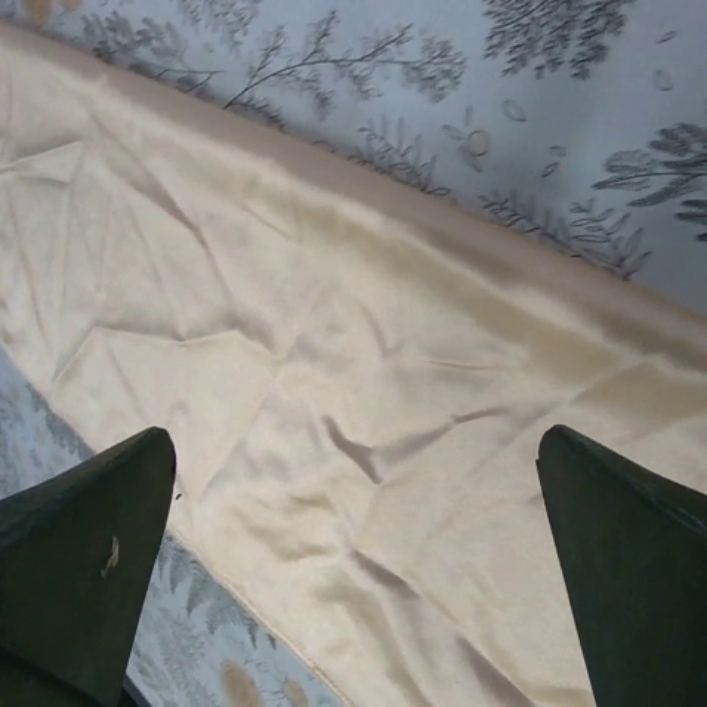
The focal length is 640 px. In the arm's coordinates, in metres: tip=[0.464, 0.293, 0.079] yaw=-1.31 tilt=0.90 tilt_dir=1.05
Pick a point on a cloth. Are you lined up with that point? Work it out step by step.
Cloth: at (250, 300)
Spot straight below the gripper: (512, 368)
Offset right in the picture ≈ -0.128 m
Offset up in the picture ≈ 0.006 m
Picture right, in the arm's axes = (cos(yaw), sin(yaw)) = (cos(-1.31), sin(-1.31)) = (0.258, -0.966)
Picture up, in the arm's axes = (-sin(yaw), cos(yaw)) = (0.966, 0.258)
Move = offset right · picture right + offset up · picture up = -0.128 · (0.258, -0.966) + 0.006 · (0.966, 0.258) = (-0.027, 0.125) m
Target = tip + move = (0.464, 0.293) + (-0.027, 0.125) = (0.437, 0.418) m
Length of the move = √((-0.027)² + 0.125²) = 0.128 m
Lined up (within 0.02 m)? 0.128 ≥ 0.02, so no
